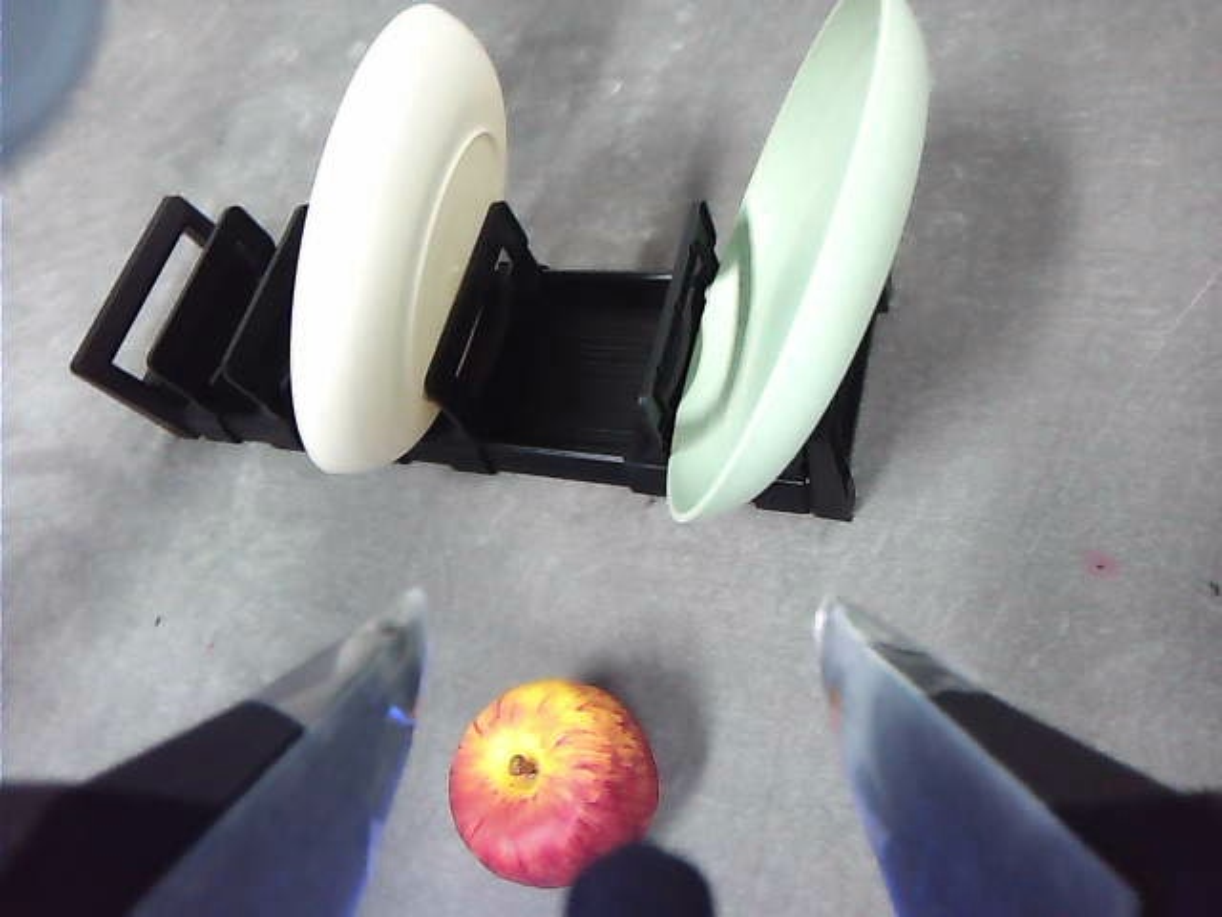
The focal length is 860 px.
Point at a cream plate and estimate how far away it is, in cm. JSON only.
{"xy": [392, 237], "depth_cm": 29.5}
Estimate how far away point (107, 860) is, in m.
0.060
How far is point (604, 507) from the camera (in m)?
0.404
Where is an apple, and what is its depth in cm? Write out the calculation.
Position in the image: (556, 780)
Endpoints: (463, 838), (637, 720)
Span in the image = √((637 - 463)² + (838 - 720)²) = 210 px
Actual span ≈ 7.2 cm
Distance = focal length · actual span / span in the image = 860 · 7.2 / 210 = 29.5 cm
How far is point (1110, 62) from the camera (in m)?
0.419
